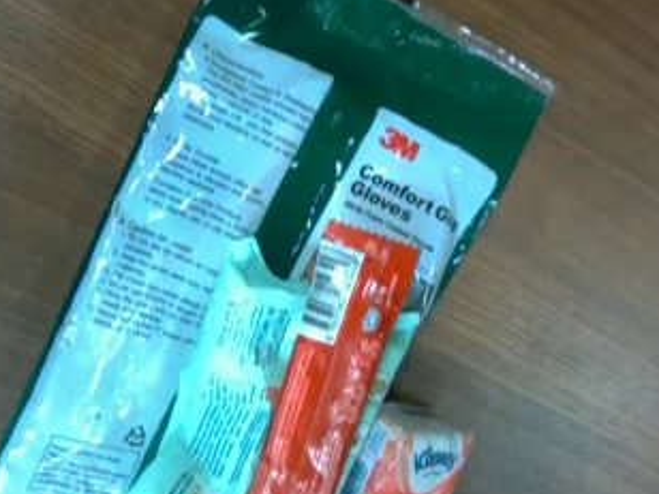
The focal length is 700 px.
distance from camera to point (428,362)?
About 0.299 m.
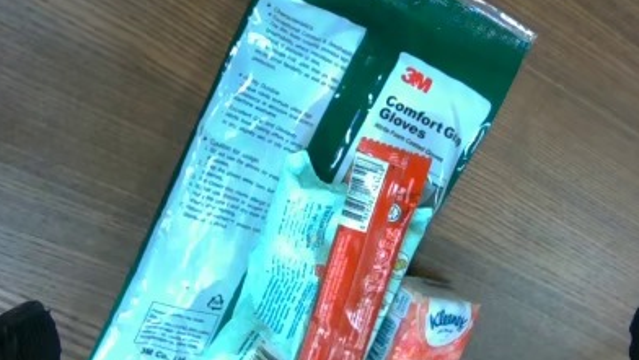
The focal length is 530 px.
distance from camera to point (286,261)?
About 0.241 m.
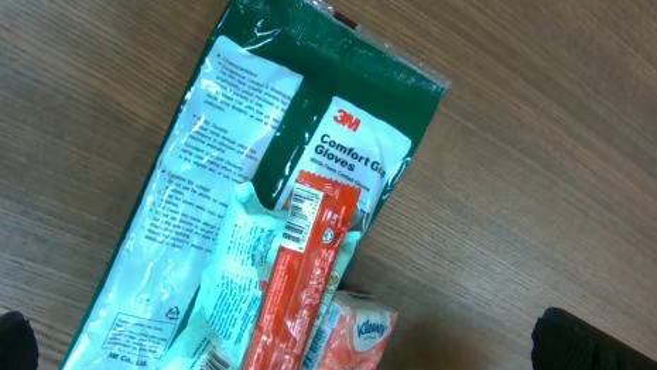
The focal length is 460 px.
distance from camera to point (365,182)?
About 0.273 m.
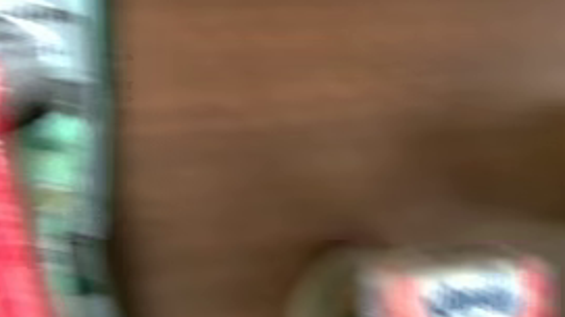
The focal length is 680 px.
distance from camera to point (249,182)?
About 0.295 m.
